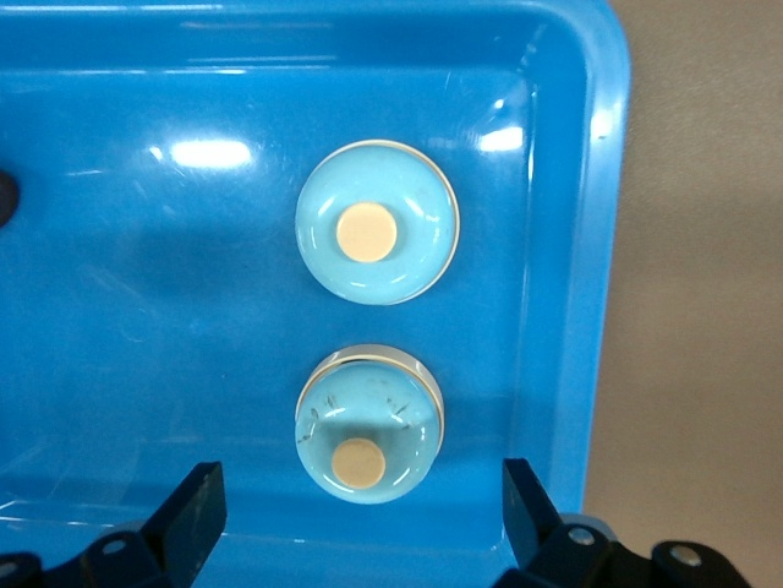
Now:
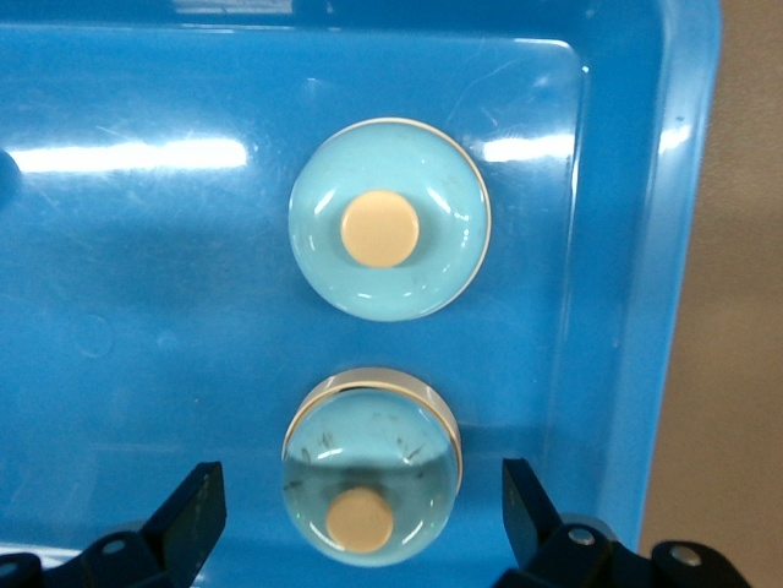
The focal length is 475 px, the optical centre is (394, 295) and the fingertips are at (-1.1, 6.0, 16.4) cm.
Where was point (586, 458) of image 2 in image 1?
[544, 416]
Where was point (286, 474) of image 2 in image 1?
[300, 430]
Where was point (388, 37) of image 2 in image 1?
[373, 72]
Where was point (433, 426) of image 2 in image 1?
[418, 390]
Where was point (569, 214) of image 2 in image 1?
[525, 213]
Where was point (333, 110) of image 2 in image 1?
[330, 133]
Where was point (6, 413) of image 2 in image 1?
[65, 391]
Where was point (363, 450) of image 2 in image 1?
[360, 408]
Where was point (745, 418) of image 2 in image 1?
[679, 377]
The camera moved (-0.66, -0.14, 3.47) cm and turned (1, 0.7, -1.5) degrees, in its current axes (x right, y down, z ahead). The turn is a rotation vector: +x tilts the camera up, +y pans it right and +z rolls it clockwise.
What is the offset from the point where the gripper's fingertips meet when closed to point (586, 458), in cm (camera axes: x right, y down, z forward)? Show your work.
In image 1: (544, 416)
Lens distortion: small
Without the rotation = (544, 416) rotated by (-1, -0.7, 1.5) degrees = (535, 428)
Shift in x = 535 - 586 = -51 px
Pixels from centre = 535 - 394 = 141 px
Depth = (focal length * move right - pixels from centre * move ahead) / shift = (475 * (-0.66) - 141 * 3.47) / (-51) = (-313.5 - 489.27) / (-51) = -802.77 / (-51) = 15.7 cm
Right of the camera = (x - centre x) * depth / focal length = (586 - 394) * 15.7 / 475 = 6.3 cm
Down from the camera = (y - centre y) * depth / focal length = (458 - 295) * 15.7 / 475 = 5.4 cm
Offset = (right, down, depth) - fingertips = (6.3, 5.4, 15.7) - (-1.1, 6.0, 16.4) = (7.4, -0.6, -0.7) cm
Between the fingers? no
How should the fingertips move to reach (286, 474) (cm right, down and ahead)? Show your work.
In image 1: (300, 430)
Lens distortion: small
Without the rotation = (300, 430) rotated by (-1, -0.7, 1.5) degrees = (290, 437)
Shift in y = 437 - 474 = -37 px
Pixels from centre = 437 - 295 = 142 px
Depth = (focal length * move down - pixels from centre * move ahead) / shift = (475 * (-0.14) - 142 * 3.47) / (-37) = (-66.5 - 492.74) / (-37) = -559.24 / (-37) = 15.1 cm
Right of the camera = (x - centre x) * depth / focal length = (286 - 394) * 15.1 / 475 = -3.4 cm
Down from the camera = (y - centre y) * depth / focal length = (474 - 295) * 15.1 / 475 = 5.7 cm
Offset = (right, down, depth) - fingertips = (-3.4, 5.7, 15.1) - (-1.1, 6.0, 16.4) = (-2.3, -0.3, -1.3) cm
Between the fingers? maybe
